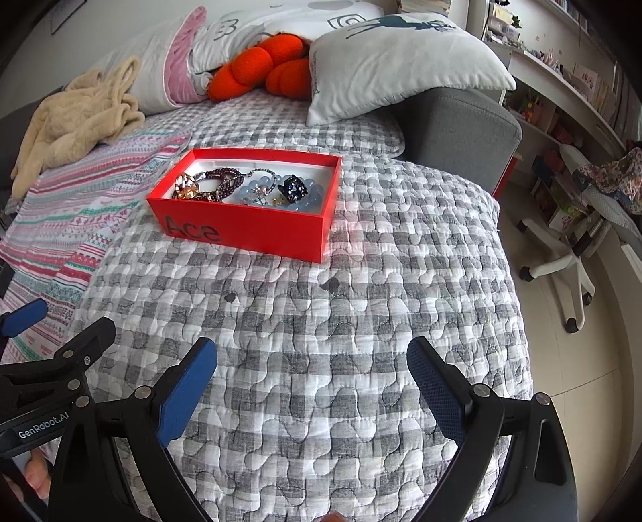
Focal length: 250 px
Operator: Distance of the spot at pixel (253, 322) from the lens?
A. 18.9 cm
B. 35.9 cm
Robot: A
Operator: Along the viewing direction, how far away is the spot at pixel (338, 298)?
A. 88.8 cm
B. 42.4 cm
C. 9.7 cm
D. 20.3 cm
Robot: D
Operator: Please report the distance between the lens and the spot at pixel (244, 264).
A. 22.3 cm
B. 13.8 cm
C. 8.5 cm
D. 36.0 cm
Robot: A
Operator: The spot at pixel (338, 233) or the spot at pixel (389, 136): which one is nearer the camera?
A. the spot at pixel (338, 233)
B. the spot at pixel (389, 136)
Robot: A
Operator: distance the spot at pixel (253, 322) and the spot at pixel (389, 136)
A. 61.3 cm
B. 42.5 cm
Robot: B
